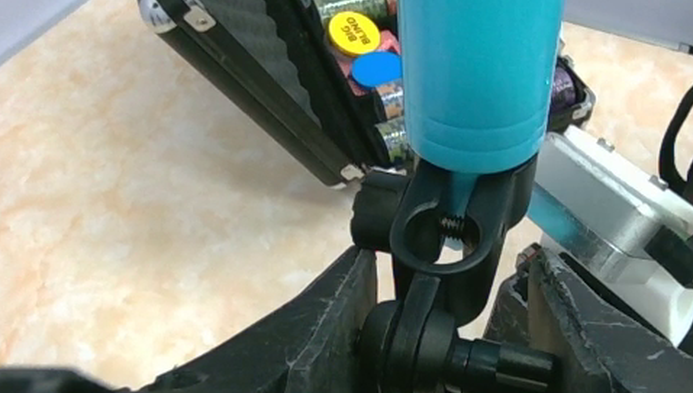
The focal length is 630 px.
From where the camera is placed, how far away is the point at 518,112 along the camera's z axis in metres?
0.12

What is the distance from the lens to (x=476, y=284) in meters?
0.12

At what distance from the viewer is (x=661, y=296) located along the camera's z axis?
0.17m

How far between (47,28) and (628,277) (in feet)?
2.35

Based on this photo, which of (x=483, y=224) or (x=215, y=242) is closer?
(x=483, y=224)

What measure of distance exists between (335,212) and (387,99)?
0.339 ft

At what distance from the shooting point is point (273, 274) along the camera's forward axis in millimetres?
487

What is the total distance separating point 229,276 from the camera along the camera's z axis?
1.609ft

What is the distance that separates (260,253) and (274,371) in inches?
16.73

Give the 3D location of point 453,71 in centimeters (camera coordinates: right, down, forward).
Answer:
(2.0, -2.3, 11.3)

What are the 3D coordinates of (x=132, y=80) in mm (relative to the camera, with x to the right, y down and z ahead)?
(-203, -113, 643)

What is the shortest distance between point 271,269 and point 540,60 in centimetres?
39.5

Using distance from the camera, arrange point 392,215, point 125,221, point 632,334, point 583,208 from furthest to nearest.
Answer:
point 125,221
point 583,208
point 392,215
point 632,334

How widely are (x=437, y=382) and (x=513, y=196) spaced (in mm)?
43

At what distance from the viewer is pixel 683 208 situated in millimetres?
158

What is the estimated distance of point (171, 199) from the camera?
1.783ft

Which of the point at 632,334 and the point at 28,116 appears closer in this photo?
the point at 632,334

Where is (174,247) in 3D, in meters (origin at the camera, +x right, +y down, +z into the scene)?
(-0.130, 0.039, 0.513)

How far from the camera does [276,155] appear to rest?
0.56 metres

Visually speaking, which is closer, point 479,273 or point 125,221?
point 479,273

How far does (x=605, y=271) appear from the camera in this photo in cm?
16.3

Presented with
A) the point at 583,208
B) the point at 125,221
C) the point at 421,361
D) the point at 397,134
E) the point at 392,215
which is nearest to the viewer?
the point at 421,361

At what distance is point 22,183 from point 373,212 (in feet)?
1.70
